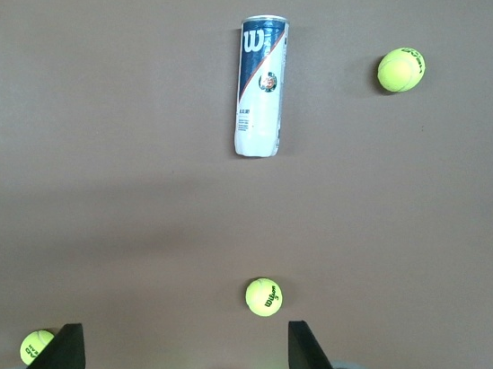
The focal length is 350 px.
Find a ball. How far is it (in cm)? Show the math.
Location: (401, 68)
Opposite edges: (386, 55), (416, 85)
Size in the image = sqrt((416 - 386)^2 + (85 - 55)^2) = 42 px
Actual size ≈ 6.7 cm
Depth = focal length * actual size / size in the image = 350 * 6.7 / 42 = 55.8 cm
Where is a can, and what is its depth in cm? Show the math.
Location: (264, 32)
Opposite edges: (255, 157), (266, 15)
Size in the image = sqrt((266 - 255)^2 + (157 - 15)^2) = 142 px
Actual size ≈ 21.1 cm
Depth = focal length * actual size / size in the image = 350 * 21.1 / 142 = 52.0 cm
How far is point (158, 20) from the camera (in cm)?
58.4
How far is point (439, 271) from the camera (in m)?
0.668
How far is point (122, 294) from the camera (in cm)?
69.9
